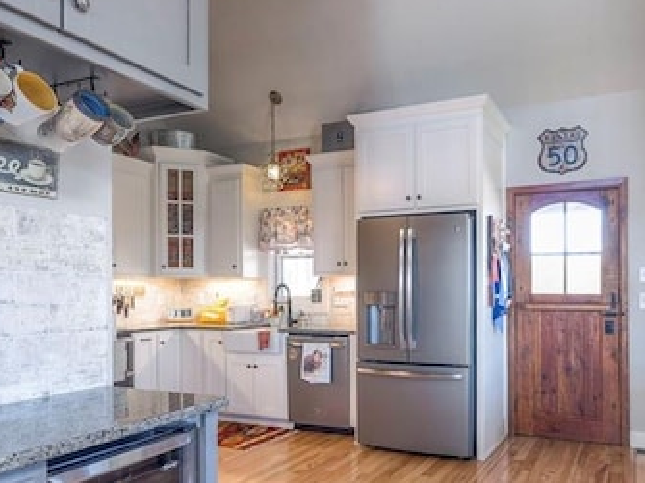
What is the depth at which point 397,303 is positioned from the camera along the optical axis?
3796mm

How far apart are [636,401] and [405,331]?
73.1 inches

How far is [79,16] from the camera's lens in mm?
1548

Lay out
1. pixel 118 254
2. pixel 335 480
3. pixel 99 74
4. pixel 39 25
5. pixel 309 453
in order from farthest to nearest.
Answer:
pixel 118 254
pixel 309 453
pixel 335 480
pixel 99 74
pixel 39 25

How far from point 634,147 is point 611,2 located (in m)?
1.06

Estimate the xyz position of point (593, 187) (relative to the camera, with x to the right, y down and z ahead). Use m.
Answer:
(2.12, -0.43, 3.89)

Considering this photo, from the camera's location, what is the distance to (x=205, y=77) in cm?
192

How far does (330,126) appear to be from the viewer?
4833mm

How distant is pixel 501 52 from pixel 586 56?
606 millimetres

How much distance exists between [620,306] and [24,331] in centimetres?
372

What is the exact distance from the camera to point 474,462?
3442 mm

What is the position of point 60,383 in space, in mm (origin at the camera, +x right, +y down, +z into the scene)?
(-797, 458, 1812)

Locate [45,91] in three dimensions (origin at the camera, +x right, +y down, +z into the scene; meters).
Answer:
(-0.71, -0.38, 1.62)

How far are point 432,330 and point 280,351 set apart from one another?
1.54 metres

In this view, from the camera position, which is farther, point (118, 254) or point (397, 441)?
point (118, 254)

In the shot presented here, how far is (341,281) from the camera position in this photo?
16.4 ft

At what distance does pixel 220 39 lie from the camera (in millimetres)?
4725

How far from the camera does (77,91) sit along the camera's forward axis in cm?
179

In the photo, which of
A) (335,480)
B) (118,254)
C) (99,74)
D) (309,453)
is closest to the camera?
(99,74)

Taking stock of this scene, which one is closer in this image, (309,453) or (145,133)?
(309,453)

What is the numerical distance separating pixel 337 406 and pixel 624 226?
8.85 ft

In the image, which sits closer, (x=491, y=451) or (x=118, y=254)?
(x=491, y=451)

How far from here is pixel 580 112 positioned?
13.1 feet
